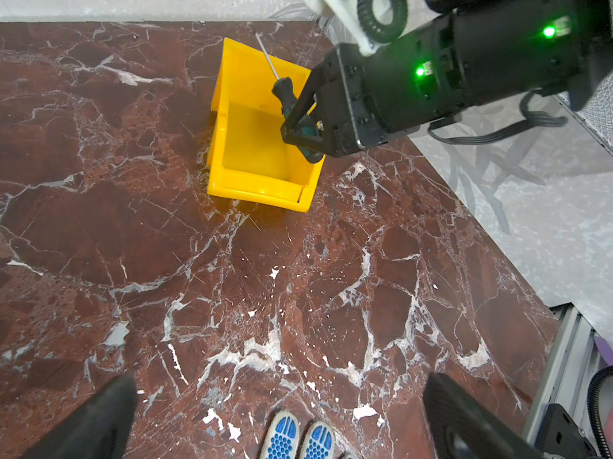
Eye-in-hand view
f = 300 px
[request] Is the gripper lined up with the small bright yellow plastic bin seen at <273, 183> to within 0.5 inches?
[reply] no
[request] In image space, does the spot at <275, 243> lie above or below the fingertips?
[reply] above
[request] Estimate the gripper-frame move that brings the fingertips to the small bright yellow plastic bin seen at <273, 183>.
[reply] 0.2 inches left, 0.9 inches down, 9.7 inches forward
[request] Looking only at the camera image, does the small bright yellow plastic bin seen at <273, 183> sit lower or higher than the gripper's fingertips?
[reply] higher
